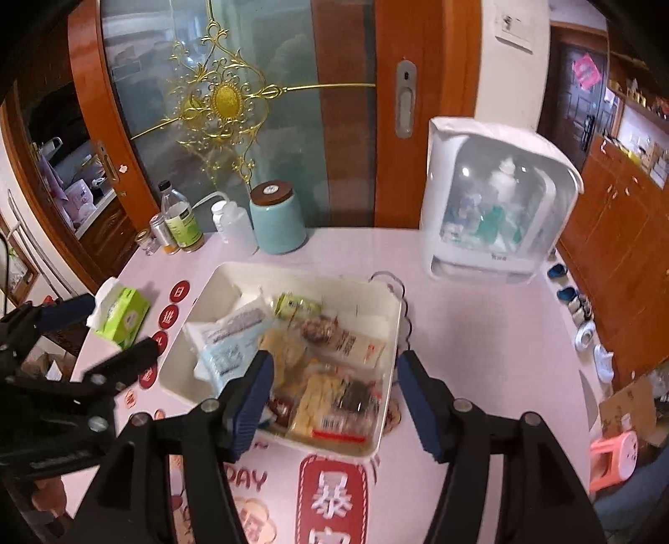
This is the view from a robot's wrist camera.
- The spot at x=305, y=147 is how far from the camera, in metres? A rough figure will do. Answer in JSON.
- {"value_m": 0.49}
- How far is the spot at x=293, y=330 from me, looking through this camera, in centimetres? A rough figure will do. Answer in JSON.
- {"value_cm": 37}
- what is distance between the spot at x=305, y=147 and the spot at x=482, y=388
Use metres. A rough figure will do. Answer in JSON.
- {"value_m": 0.58}
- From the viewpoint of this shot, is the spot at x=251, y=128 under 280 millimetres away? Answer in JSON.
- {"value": false}
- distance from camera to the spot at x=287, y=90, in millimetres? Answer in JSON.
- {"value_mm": 383}
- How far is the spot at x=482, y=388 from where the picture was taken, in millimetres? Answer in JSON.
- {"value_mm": 342}
